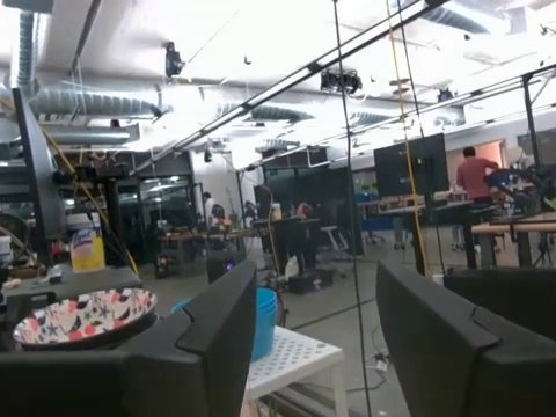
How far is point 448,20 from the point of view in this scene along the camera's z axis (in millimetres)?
3651

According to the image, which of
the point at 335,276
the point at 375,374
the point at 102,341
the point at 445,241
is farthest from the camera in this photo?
the point at 335,276

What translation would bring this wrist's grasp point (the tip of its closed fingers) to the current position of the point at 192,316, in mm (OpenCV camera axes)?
(-28, 1, -39)

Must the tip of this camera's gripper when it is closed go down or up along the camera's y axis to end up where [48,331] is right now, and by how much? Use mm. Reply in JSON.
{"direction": "down", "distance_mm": 100}

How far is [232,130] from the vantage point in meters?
5.779

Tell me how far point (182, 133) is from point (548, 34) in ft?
16.173

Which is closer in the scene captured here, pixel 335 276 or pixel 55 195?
pixel 55 195

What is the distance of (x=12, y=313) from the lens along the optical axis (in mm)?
497

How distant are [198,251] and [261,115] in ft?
7.536

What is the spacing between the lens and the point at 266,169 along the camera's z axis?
569.4 centimetres

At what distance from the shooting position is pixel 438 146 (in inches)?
129.97

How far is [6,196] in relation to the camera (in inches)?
191.08

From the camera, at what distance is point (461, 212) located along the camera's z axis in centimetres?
308.5

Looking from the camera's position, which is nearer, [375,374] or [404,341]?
[404,341]

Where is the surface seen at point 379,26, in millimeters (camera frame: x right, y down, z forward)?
(1042, -1871, 3821)

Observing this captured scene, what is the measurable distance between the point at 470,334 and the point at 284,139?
575.4 cm

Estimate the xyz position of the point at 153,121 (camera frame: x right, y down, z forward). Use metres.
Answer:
(-1.800, -1.266, 5.454)

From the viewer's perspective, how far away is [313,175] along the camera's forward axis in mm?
5645

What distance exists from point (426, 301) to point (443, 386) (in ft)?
0.052

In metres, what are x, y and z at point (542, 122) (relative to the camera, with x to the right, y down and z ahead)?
(2.646, -0.862, 3.675)

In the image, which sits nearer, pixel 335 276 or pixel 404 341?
pixel 404 341

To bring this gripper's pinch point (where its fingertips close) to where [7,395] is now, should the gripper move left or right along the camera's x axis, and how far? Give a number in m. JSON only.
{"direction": "left", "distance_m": 0.038}

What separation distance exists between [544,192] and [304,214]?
10.779ft

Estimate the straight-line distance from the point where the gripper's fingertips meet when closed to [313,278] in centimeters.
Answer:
525.1

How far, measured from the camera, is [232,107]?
17.725 feet

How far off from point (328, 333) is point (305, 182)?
8.980ft

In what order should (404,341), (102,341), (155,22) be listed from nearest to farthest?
1. (404,341)
2. (102,341)
3. (155,22)
